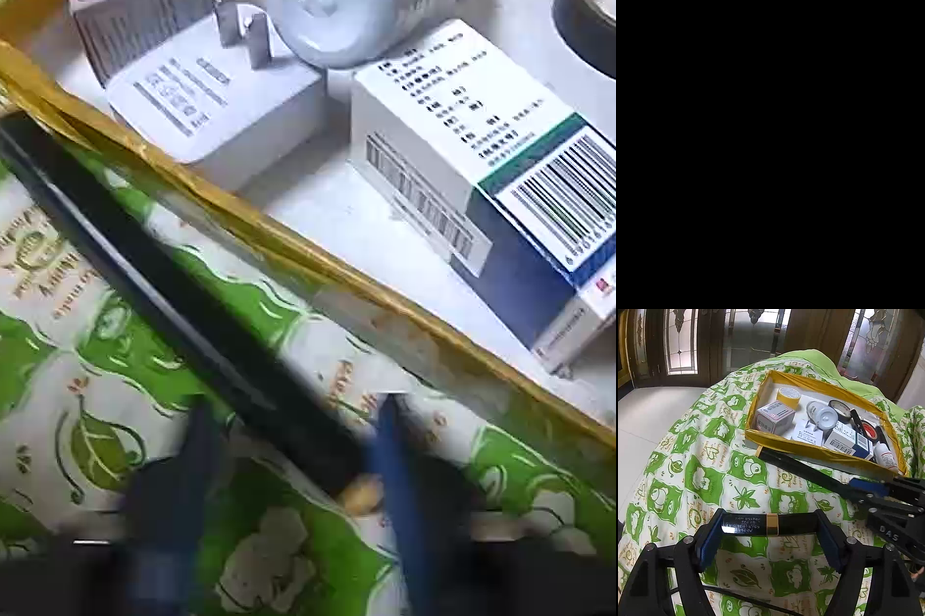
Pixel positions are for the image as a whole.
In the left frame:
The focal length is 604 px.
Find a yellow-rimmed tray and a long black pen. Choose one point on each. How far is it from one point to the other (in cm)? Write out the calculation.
Yellow-rimmed tray: at (496, 370), depth ≈ 9.3 cm
Long black pen: at (181, 296), depth ≈ 13.4 cm
Gap across the image ≈ 5.9 cm
Depth gap = 13.4 - 9.3 = 4.1 cm
Distance = √(gap across the image² + depth gap²) = √(5.9² + 4.1²) = 7.2 cm
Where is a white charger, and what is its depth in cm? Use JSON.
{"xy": [221, 109], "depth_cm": 13.9}
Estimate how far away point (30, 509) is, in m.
0.121
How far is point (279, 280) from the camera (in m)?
0.140
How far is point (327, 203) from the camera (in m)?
0.155
